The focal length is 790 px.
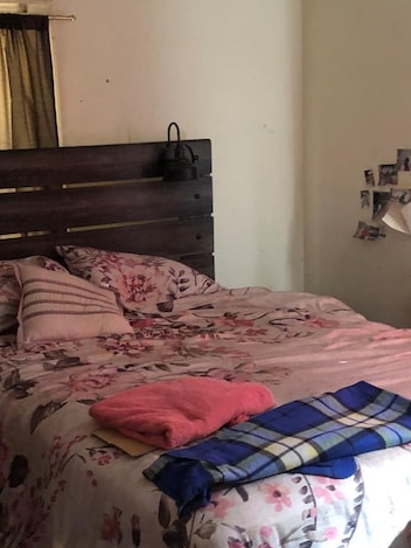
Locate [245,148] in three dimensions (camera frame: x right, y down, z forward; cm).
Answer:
(20, -64, 404)

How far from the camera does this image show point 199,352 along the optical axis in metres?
2.65

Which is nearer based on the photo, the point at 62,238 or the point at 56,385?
the point at 56,385

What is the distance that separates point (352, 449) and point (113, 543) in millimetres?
565

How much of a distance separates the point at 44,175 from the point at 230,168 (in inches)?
41.9

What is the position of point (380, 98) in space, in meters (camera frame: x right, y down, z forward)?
(0.82, -0.83, 3.76)

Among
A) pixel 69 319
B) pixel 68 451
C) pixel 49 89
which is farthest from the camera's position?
pixel 49 89

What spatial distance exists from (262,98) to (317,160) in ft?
1.45

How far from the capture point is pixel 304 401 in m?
2.05

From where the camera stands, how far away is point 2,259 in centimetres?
325

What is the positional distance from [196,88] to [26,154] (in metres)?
0.99

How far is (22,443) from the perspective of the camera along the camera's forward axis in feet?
6.97

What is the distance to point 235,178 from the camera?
13.2 ft

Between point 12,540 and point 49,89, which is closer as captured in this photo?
point 12,540

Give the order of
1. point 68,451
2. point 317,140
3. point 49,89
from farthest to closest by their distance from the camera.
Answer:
point 317,140 → point 49,89 → point 68,451

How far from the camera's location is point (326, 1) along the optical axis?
3.98m

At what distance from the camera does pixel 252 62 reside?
4.00 meters

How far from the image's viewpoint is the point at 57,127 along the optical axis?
3.47 meters

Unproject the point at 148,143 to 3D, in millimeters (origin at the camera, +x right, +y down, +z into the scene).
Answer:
(-264, -608, 3643)

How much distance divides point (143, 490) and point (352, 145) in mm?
2677

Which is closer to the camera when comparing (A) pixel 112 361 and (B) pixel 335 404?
(B) pixel 335 404

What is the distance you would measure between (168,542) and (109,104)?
2.47 m

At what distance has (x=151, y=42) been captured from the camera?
12.1 feet
